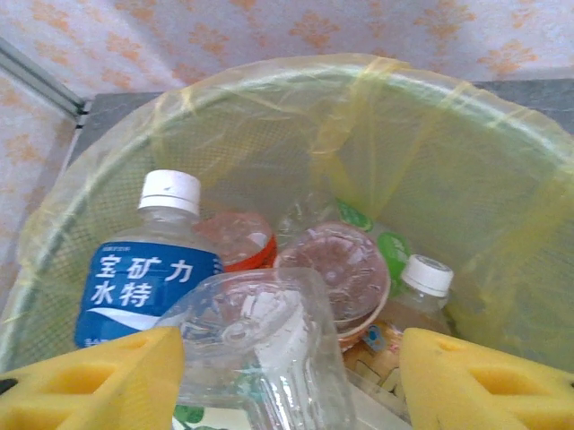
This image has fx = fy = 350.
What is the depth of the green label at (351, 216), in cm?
27.8
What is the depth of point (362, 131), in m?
0.17
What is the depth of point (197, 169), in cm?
19.6
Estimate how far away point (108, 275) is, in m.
0.15
